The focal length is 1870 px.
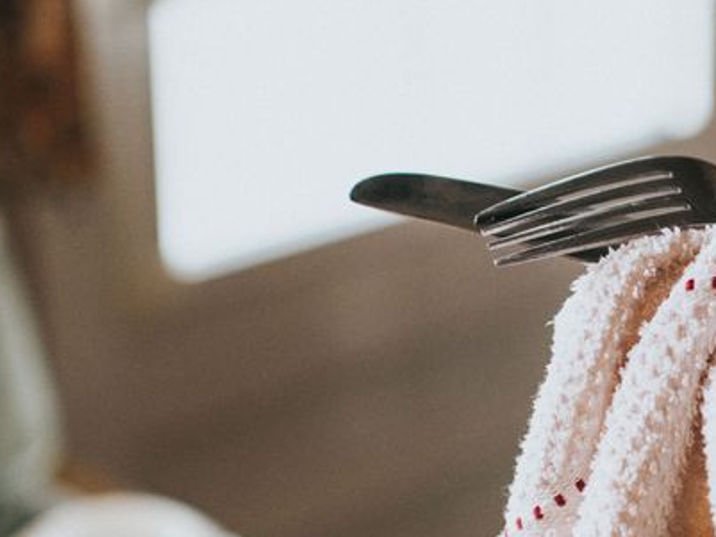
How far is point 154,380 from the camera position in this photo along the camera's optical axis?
1661mm

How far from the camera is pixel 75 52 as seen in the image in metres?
1.38

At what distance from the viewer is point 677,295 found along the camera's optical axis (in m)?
0.49

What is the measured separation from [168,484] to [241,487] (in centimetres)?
9

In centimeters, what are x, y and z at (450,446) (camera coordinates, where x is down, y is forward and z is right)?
(18, 194, 10)

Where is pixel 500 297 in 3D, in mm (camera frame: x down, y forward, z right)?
(29, 1910, 144)

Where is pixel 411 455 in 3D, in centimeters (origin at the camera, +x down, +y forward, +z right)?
(19, 191, 5)

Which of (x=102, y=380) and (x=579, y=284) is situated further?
(x=102, y=380)

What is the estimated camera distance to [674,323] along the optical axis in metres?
0.49

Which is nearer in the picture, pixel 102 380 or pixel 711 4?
pixel 102 380

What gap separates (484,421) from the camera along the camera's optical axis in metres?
1.96

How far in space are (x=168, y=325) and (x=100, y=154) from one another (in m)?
0.18

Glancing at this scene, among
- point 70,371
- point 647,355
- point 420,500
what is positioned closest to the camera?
point 647,355

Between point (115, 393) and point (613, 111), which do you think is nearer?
point (115, 393)

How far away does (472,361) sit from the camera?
6.30ft

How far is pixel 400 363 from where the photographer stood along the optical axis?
185cm

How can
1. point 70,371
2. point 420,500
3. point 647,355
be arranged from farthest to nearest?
point 420,500 > point 70,371 > point 647,355

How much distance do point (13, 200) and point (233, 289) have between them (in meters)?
0.25

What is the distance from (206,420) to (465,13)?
0.47 m

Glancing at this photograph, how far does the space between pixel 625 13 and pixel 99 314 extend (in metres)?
0.69

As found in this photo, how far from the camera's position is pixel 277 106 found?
173 cm

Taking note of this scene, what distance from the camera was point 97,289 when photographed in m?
1.60

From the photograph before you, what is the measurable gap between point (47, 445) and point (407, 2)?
703mm
